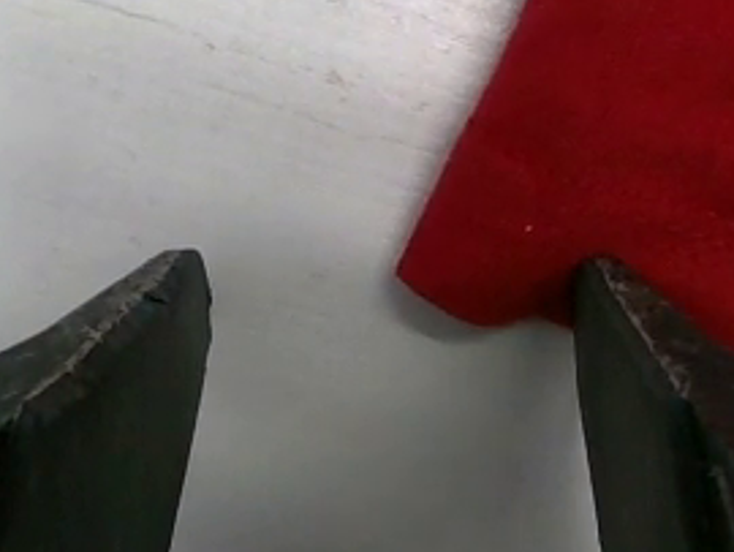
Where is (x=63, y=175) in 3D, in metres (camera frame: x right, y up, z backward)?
(-0.043, 0.014, -0.152)

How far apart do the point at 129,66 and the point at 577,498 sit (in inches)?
3.51

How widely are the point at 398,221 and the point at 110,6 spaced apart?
50 mm

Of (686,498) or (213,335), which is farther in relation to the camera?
(213,335)

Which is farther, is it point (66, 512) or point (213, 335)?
point (213, 335)

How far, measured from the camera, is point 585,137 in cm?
14.5

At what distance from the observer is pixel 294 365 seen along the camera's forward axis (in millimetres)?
156

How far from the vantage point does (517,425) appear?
15.6 cm

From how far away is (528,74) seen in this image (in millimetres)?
144

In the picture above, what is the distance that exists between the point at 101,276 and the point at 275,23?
1.72 inches

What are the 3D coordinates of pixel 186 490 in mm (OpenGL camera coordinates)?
(-26, -31, -160)

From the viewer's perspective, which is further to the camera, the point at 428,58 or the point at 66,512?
the point at 428,58

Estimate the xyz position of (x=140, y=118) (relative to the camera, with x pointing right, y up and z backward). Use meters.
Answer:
(-0.032, 0.022, -0.150)

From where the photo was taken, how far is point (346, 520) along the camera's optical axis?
160 mm

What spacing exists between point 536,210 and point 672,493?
6.3 centimetres

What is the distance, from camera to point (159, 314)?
0.127 metres

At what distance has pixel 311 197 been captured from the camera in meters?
0.151

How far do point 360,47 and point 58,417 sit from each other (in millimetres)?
73

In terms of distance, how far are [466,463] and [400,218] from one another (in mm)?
37

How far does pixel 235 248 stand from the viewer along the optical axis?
153mm

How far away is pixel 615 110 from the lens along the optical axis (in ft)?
0.472
